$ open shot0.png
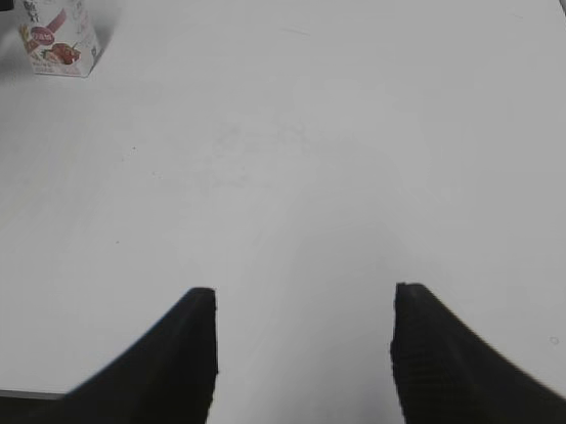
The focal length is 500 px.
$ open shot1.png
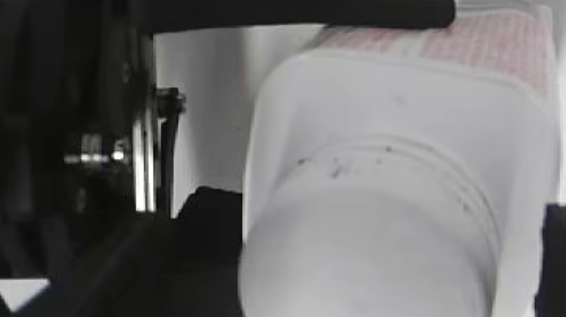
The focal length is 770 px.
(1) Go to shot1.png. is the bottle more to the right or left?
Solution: right
